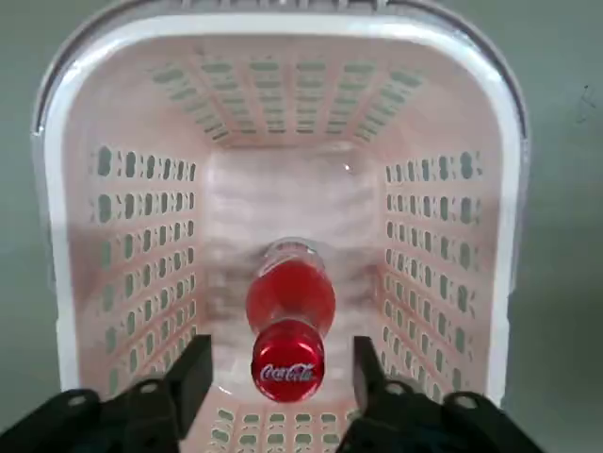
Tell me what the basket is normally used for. It is normally used for holding, storing or carrying things.
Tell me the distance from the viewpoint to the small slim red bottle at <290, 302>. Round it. about 0.17 m
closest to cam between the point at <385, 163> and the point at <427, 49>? the point at <427, 49>
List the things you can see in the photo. A bottle, a plastic basket, two black gripper fingers and a greenish-grey surface.
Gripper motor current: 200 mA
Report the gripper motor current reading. The gripper motor current is 200 mA.
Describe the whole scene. The camera looks down into a pale plastic basket with rows of slots in its sides, resting on a greenish-grey surface. A red bottle with a Coca-Cola cap stands inside it. Two black gripper fingers reach in from the bottom of the view.
